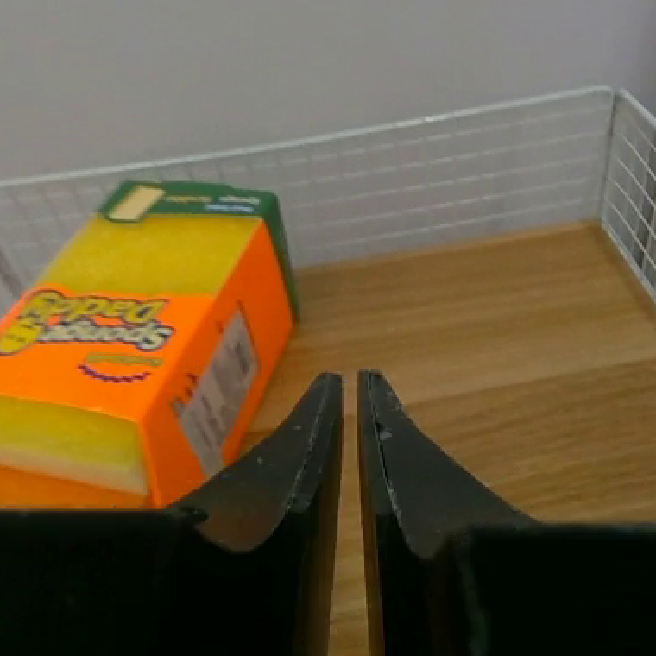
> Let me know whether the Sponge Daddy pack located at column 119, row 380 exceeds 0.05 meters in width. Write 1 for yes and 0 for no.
1
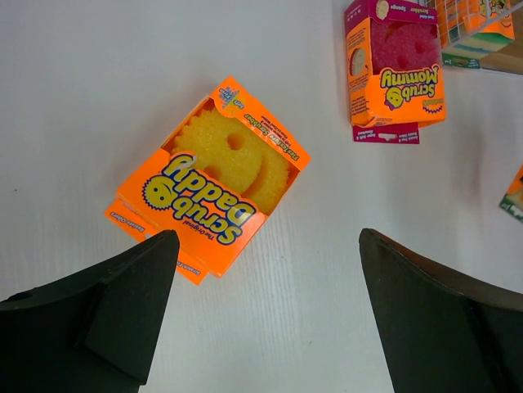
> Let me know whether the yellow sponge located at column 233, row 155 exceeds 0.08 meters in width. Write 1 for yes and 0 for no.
0
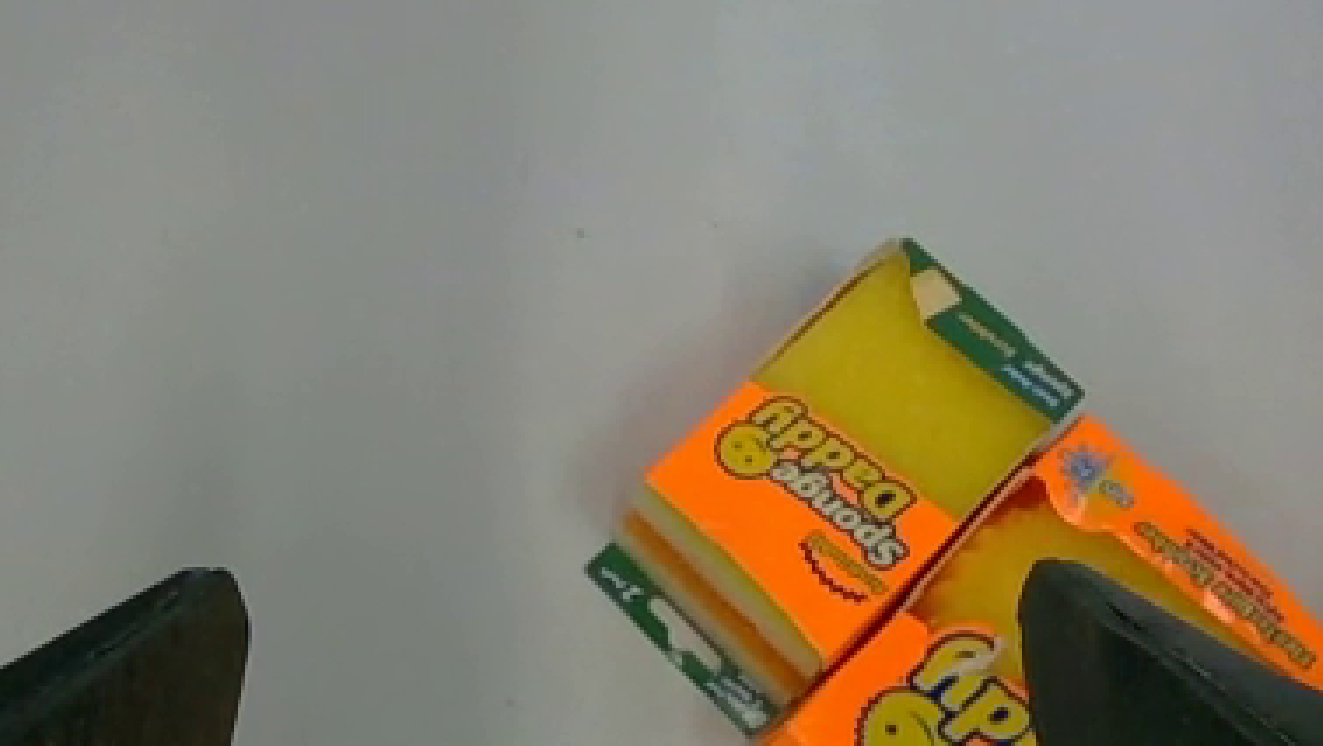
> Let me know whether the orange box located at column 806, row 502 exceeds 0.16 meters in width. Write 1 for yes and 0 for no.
0
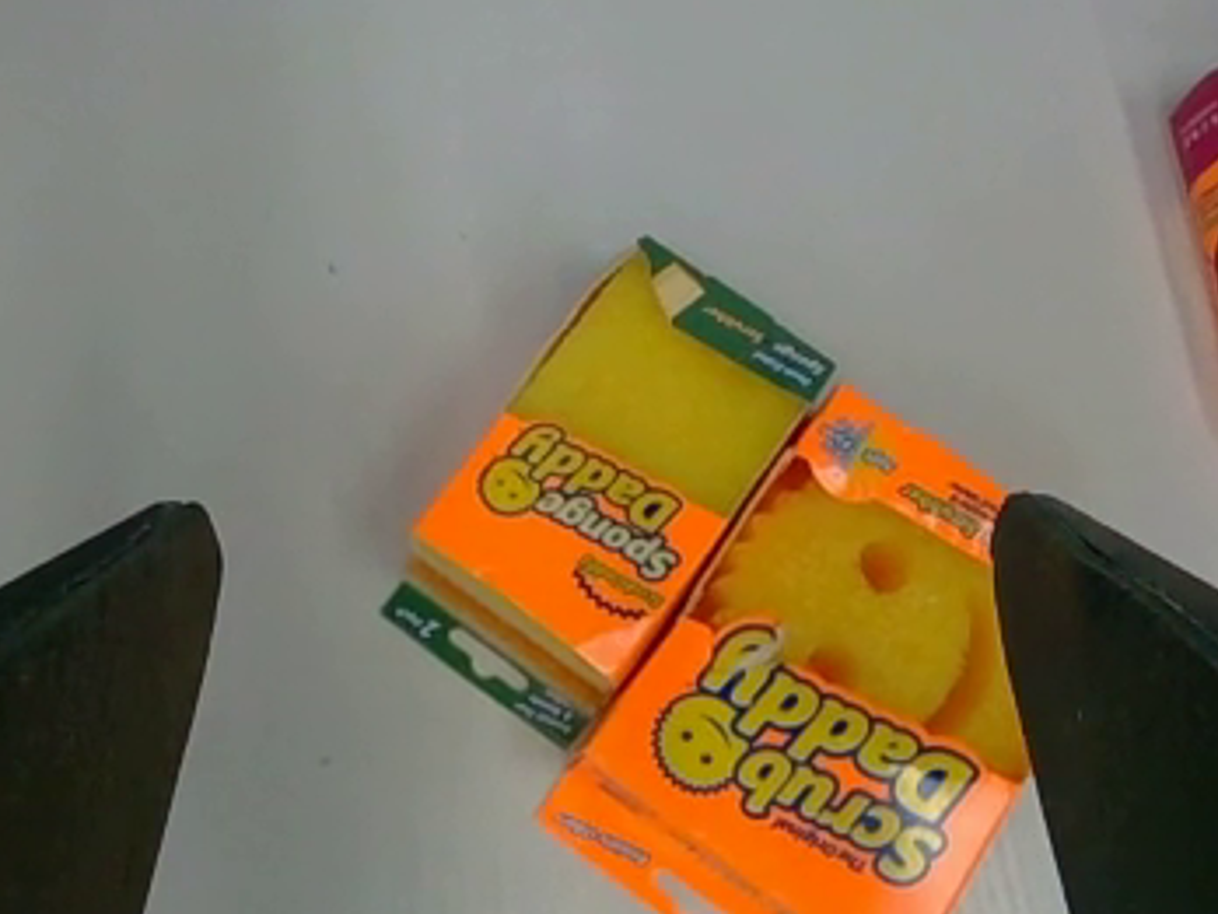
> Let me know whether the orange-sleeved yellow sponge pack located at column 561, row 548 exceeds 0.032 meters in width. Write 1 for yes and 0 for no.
1
